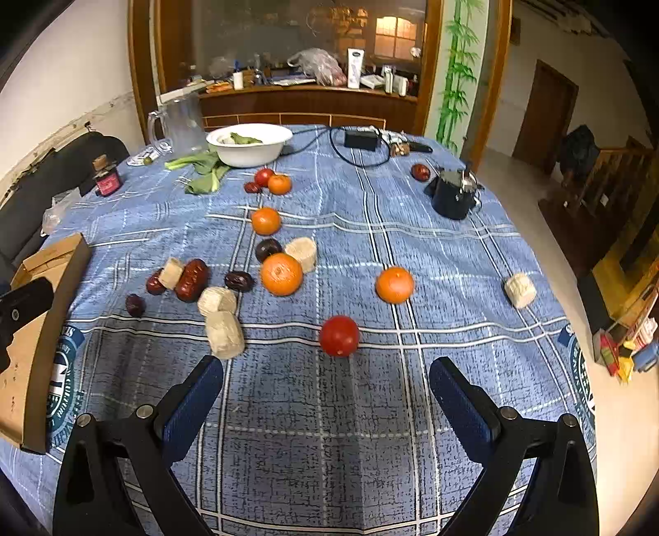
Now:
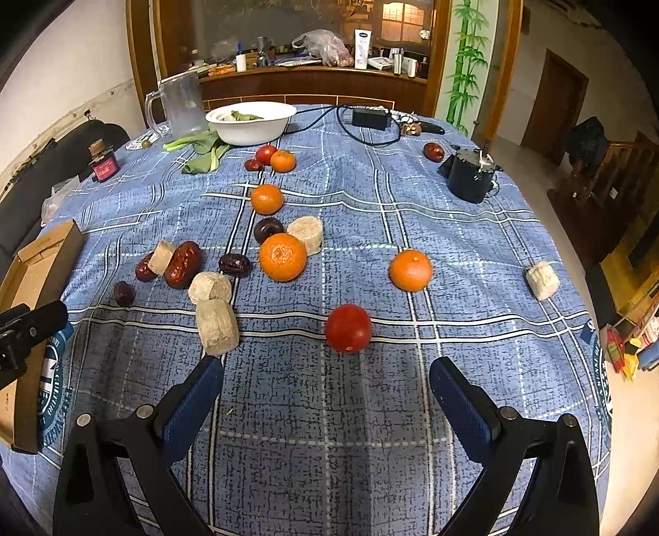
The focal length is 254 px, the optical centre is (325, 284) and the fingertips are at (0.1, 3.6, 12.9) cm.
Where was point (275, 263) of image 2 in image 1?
[275, 280]
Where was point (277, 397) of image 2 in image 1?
[278, 395]
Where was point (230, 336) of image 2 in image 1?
[237, 343]
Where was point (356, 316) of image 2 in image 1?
[346, 325]
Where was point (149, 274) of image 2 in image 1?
[159, 288]
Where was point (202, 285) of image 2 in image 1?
[211, 299]
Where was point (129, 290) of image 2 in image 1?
[140, 302]
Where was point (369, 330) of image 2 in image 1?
[357, 337]
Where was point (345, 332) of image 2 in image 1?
[336, 339]
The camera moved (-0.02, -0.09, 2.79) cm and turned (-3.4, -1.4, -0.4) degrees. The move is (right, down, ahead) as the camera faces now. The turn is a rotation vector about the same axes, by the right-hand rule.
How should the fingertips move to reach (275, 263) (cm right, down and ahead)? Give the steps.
Same point in image 1: (275, 280)
Lens distortion: small
Without the rotation = (275, 280) rotated by (3.4, 1.4, 0.4) degrees = (281, 265)
Parallax in x = 281 - 275 = 6 px, too small to triangulate
Estimated depth ≈ 18.3 cm
Right of the camera = (x - centre x) × depth / focal length = (275 - 325) × 18.3 / 254 = -3.6 cm
Down from the camera = (y - centre y) × depth / focal length = (263 - 284) × 18.3 / 254 = -1.5 cm
From the fingertips = (right, down, depth) - fingertips = (-3.6, -1.5, 18.3) - (0.1, 3.6, 12.9) = (-3.7, -5.1, 5.4) cm
Between the fingers? no
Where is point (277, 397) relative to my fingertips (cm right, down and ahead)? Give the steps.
Same point in image 1: (278, 395)
Lens distortion: small
Without the rotation = (278, 395) rotated by (3.4, 1.4, 0.4) degrees = (285, 377)
Parallax in y = 377 - 397 = -20 px
Pixels from centre = 377 - 284 = 93 px
Depth = (focal length × move down - pixels from centre × move ahead) / parallax = (254 × (-0.09) - 93 × 2.79) / (-20) = (-22.86 - 259.47) / (-20) = -282.33 / (-20) = 14.1 cm
Right of the camera ≈ -2.9 cm
Down from the camera ≈ 6.8 cm
From the fingertips = (right, down, depth) - fingertips = (-2.9, 6.8, 14.1) - (0.1, 3.6, 12.9) = (-3.0, 3.2, 1.2) cm
Between the fingers? no
